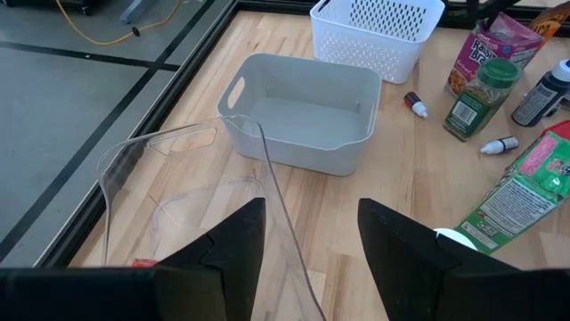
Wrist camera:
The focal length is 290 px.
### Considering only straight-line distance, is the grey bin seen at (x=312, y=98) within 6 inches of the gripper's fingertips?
Nope

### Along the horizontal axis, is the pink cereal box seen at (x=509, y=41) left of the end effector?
Nope

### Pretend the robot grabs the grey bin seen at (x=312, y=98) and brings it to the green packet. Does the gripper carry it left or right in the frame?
right

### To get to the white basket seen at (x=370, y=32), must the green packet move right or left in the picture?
left

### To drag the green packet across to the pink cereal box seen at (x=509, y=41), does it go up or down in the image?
up

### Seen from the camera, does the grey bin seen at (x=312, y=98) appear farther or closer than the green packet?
farther

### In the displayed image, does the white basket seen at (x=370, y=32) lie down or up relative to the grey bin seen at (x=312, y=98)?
up

